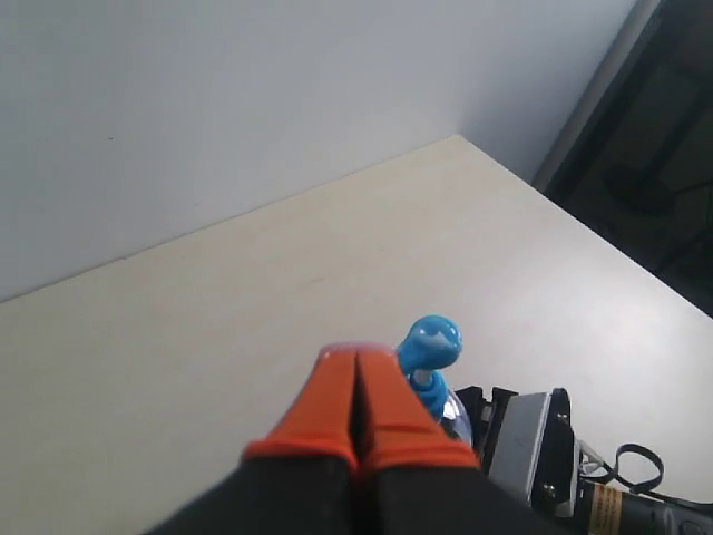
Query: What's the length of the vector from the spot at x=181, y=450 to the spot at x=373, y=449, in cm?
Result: Close to 45.9 centimeters.
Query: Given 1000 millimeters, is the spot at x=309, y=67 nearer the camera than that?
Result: Yes.
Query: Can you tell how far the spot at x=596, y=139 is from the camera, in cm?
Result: 183.7 centimeters or so.
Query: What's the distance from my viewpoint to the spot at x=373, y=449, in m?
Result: The spot at x=373, y=449 sits about 0.085 meters away.
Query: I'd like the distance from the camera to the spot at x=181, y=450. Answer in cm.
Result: About 48.8 centimeters.
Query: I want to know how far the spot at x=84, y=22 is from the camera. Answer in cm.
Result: About 42.9 centimeters from the camera.
